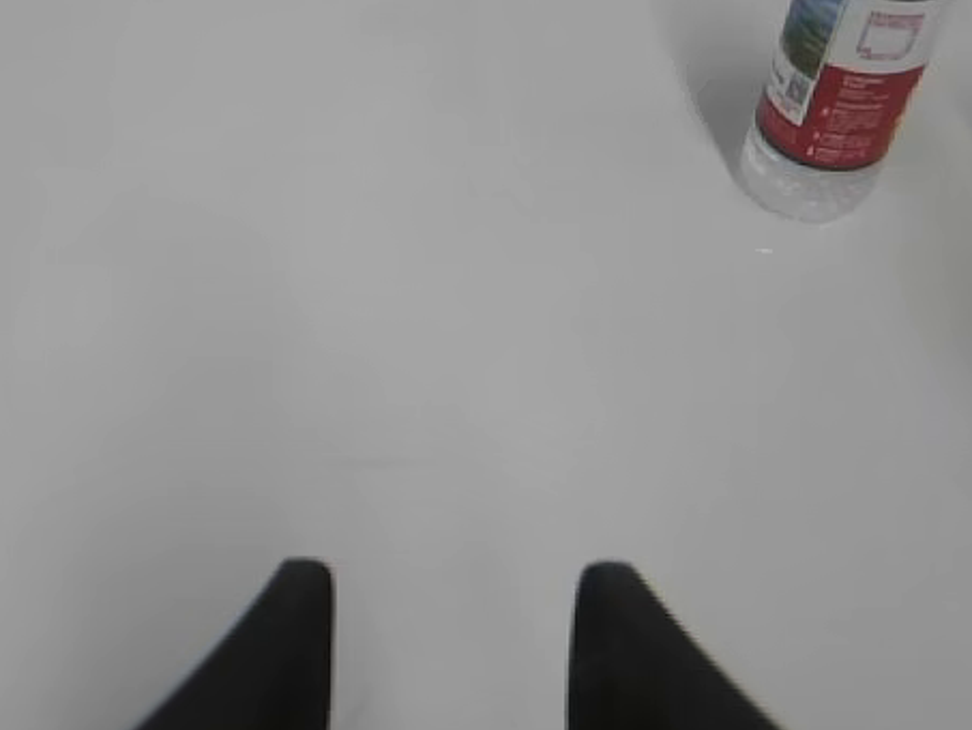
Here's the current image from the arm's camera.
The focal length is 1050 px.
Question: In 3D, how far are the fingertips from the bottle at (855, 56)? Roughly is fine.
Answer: 37 centimeters

